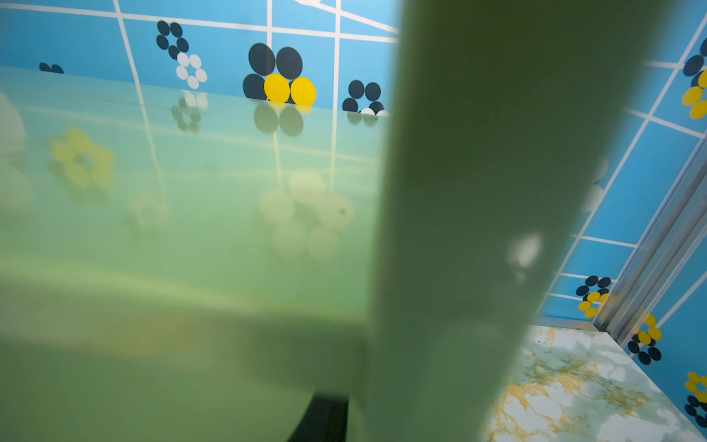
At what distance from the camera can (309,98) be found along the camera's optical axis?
1.049ft

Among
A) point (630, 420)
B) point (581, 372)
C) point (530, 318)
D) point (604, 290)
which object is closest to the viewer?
point (530, 318)

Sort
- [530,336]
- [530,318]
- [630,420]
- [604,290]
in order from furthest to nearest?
1. [604,290]
2. [530,336]
3. [630,420]
4. [530,318]

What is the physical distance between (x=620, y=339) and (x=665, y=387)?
7.0 centimetres

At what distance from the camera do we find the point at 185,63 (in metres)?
0.31

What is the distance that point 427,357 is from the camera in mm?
67

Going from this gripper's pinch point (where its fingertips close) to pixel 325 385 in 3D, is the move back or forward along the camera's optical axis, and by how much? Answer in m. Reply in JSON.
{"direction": "back", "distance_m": 0.024}

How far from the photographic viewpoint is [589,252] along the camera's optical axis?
395mm

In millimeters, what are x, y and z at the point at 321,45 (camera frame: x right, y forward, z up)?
(-63, 296, 190)

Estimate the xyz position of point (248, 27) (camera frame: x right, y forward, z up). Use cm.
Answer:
(-14.8, 29.1, 20.6)

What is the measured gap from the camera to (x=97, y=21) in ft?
0.96

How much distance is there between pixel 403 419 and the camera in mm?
73

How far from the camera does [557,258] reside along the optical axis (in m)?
0.08

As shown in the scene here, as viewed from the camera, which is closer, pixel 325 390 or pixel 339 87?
pixel 325 390

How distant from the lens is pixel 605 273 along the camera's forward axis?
409mm

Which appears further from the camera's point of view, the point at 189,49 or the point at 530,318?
the point at 189,49

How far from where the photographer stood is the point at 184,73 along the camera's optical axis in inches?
12.27

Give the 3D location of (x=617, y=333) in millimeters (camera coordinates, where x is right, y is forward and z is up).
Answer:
(411, 416, -191)

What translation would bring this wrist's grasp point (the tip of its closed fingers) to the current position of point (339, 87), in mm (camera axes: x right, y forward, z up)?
(-41, 219, 202)

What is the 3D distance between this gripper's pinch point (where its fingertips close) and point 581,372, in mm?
398

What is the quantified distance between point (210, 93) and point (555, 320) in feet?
2.08

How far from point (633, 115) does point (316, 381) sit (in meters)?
0.45

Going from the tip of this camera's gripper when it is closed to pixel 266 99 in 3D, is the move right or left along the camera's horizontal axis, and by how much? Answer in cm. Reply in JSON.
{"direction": "left", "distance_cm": 13.8}

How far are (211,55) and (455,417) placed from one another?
0.40 meters

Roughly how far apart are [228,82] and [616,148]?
514 millimetres

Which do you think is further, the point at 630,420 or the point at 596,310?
the point at 596,310
